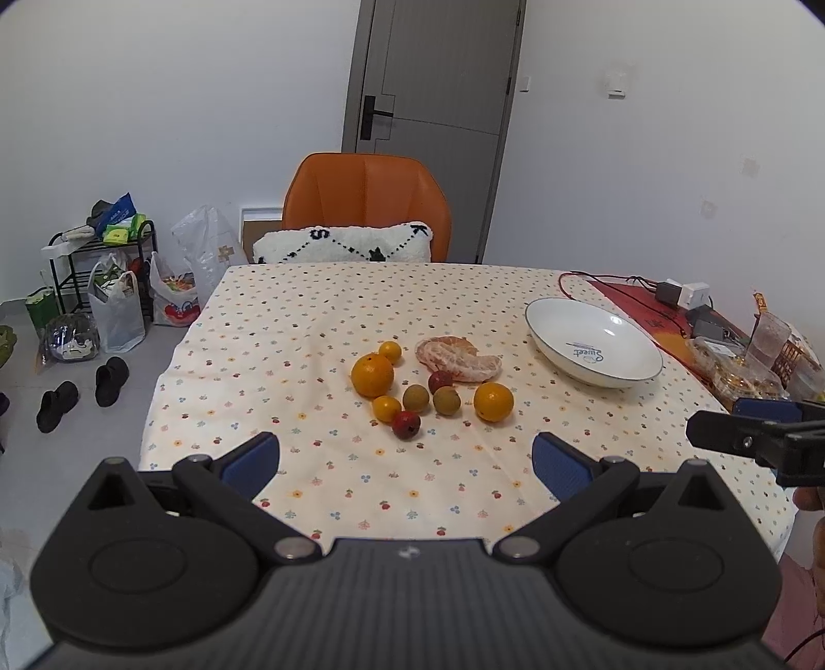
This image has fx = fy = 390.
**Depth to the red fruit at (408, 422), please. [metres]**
0.322 m.

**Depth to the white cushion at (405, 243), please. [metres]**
1.002 m.

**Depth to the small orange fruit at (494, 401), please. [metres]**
0.348 m.

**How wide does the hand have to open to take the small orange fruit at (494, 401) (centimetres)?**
4.0 cm.

